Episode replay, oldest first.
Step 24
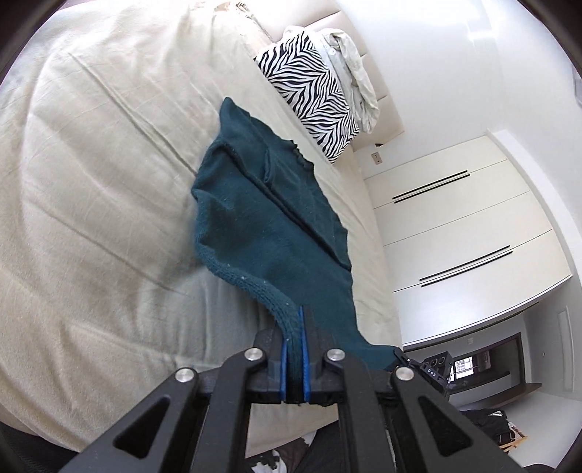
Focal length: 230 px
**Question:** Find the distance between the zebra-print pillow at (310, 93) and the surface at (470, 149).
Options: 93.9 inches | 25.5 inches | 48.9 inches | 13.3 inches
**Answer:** 93.9 inches

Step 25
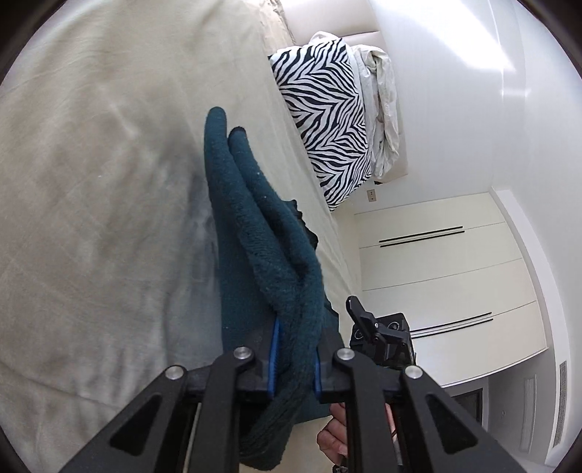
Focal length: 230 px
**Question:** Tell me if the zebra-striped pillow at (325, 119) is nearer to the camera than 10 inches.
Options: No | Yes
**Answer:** No

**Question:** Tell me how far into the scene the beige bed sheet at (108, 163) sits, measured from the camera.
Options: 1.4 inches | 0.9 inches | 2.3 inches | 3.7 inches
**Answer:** 3.7 inches

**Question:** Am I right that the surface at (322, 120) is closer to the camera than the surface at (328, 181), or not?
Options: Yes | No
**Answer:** Yes

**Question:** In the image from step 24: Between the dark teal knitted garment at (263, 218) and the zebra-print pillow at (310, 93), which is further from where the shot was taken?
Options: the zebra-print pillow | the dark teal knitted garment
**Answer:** the zebra-print pillow

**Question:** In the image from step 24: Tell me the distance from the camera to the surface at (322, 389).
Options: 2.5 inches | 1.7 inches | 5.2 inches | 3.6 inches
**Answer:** 2.5 inches

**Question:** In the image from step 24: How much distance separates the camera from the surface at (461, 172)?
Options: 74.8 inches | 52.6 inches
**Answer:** 74.8 inches

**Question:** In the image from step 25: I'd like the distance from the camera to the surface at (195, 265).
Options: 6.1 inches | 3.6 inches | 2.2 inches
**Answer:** 6.1 inches

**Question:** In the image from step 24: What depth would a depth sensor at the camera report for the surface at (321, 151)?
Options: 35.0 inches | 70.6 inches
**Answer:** 35.0 inches

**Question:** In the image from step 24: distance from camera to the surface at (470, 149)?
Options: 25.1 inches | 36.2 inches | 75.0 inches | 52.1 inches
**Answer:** 75.0 inches

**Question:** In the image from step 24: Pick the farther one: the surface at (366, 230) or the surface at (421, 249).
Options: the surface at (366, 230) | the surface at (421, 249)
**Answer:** the surface at (421, 249)

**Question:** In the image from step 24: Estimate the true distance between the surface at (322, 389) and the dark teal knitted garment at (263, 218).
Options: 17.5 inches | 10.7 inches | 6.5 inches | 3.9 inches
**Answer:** 10.7 inches

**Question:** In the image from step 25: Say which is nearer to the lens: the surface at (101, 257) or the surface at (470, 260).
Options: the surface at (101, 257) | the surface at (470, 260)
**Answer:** the surface at (101, 257)

